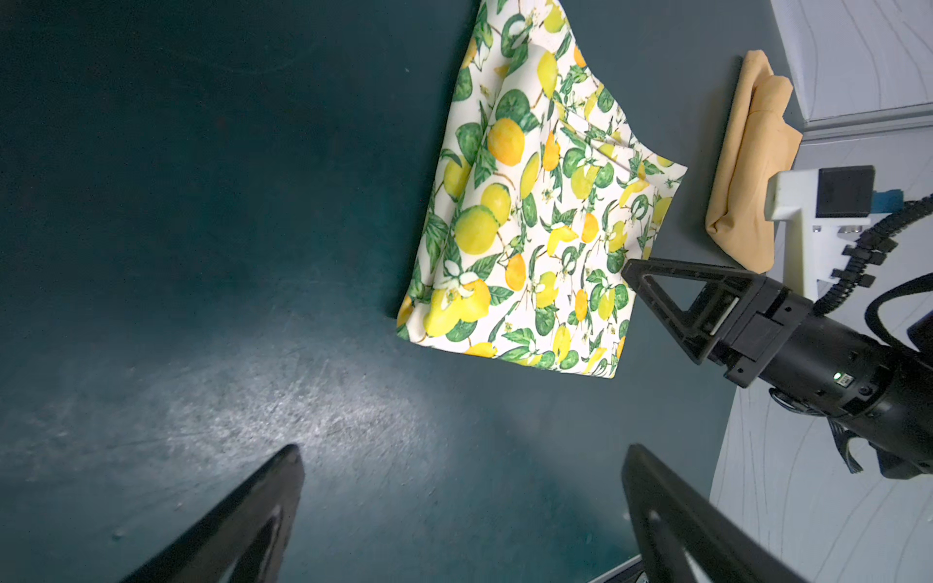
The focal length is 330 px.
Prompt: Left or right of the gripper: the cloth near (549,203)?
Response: Right

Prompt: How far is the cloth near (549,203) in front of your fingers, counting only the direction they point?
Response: Approx. 149 mm

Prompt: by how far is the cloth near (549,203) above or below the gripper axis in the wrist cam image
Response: Up: 37 mm

